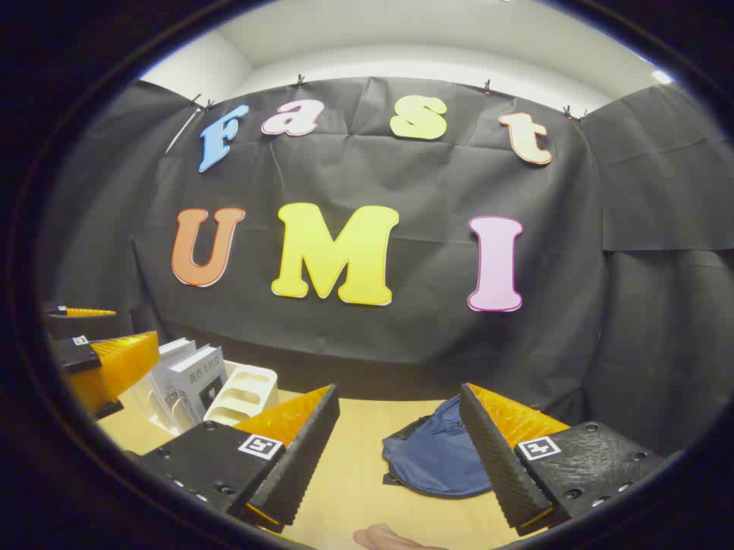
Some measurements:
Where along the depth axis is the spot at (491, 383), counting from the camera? 0.626 m.
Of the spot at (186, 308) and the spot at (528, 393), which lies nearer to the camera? The spot at (528, 393) is closest.
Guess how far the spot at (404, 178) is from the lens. It's about 0.726 m away.
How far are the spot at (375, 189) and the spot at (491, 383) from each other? Around 0.762 m.
